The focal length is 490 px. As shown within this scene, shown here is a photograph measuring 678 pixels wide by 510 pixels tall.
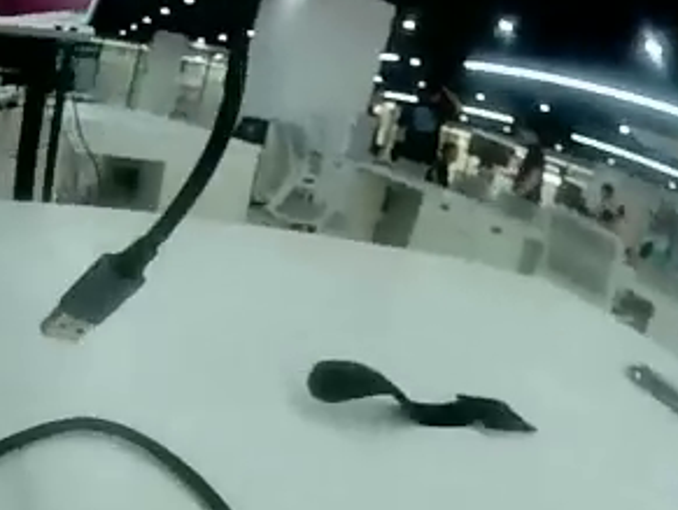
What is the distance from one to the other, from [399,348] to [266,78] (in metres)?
4.321

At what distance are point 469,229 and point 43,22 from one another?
7.791 ft

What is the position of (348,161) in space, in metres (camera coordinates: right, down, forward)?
(0.076, -0.671, 3.516)

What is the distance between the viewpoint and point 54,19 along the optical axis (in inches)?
18.41

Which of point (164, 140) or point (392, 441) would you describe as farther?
point (164, 140)

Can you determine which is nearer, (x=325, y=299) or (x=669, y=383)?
(x=325, y=299)

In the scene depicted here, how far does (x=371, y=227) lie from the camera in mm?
3678

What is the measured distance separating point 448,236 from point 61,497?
2.692 meters

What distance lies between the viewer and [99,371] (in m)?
0.181

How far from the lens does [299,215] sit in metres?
2.921

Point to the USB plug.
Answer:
(94, 292)

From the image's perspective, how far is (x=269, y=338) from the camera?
0.264m

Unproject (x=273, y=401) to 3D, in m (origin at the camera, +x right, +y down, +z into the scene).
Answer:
(-0.027, 0.062, 0.203)

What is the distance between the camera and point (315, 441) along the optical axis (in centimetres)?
18.5

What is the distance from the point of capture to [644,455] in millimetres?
267

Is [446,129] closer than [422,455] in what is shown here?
No

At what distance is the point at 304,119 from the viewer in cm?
418.5

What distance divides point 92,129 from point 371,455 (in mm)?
1873
